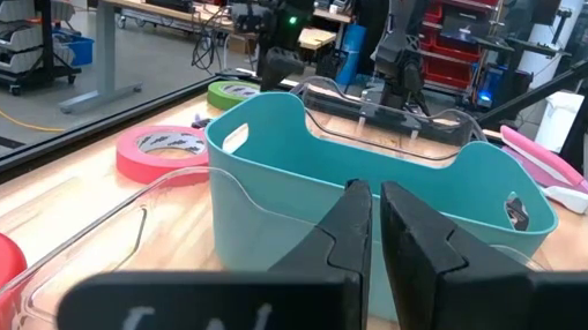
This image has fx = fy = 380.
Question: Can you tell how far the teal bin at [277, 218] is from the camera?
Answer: Roughly 0.237 meters.

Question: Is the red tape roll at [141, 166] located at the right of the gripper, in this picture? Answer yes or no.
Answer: No.

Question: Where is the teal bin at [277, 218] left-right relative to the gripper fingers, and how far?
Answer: Just about 0.053 meters left.

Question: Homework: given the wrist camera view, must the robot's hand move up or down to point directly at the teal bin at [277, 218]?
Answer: In the picture, down.

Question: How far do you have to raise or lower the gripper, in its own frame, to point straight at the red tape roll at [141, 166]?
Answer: Move 0.116 meters down.

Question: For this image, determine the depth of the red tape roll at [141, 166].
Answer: 0.407 meters or so.

